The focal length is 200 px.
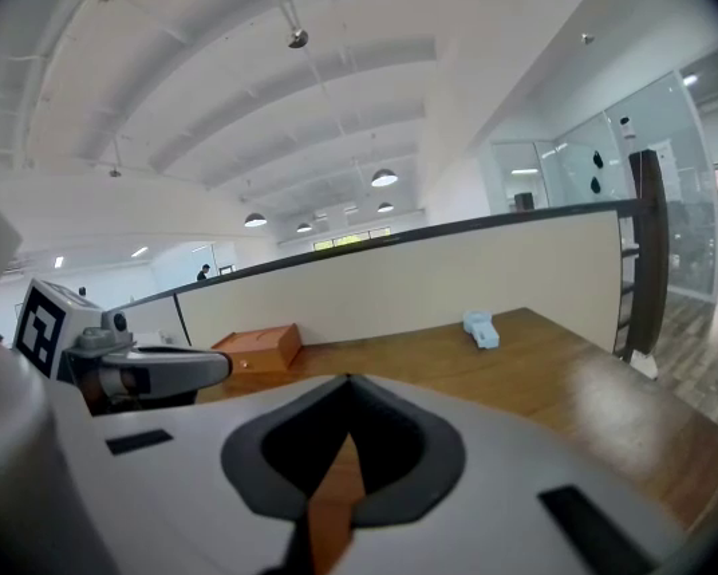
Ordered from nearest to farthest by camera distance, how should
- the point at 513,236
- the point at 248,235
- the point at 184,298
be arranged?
1. the point at 513,236
2. the point at 184,298
3. the point at 248,235

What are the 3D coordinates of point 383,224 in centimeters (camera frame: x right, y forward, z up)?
(72.4, 564.7, 181.6)

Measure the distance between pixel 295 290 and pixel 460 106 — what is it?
10.494ft

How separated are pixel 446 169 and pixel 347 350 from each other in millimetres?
4133

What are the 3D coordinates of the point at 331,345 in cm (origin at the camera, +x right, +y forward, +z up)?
(-8.1, 59.4, -17.3)

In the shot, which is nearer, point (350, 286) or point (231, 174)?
point (350, 286)

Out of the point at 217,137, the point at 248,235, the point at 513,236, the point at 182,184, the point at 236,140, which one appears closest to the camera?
the point at 513,236

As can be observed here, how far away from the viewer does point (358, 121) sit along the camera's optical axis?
3180 millimetres

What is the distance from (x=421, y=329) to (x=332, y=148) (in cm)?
460.7

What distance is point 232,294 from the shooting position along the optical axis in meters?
0.633

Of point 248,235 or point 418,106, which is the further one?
point 248,235

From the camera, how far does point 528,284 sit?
499 millimetres

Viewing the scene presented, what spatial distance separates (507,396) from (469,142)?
10.215 ft

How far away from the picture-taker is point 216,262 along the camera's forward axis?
5.021 meters

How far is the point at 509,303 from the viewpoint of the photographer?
51.6 centimetres

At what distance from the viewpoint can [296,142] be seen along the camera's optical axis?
345.2 centimetres

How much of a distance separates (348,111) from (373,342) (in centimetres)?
406.2

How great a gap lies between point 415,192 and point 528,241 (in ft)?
19.387

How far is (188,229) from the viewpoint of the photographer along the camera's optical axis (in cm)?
366.1

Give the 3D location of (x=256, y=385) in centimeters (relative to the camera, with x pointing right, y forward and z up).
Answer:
(-24.7, 43.7, -24.1)

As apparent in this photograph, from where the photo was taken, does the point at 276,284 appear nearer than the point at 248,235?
Yes

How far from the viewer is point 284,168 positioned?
414.1 cm

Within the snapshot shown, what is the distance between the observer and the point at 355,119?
3139mm
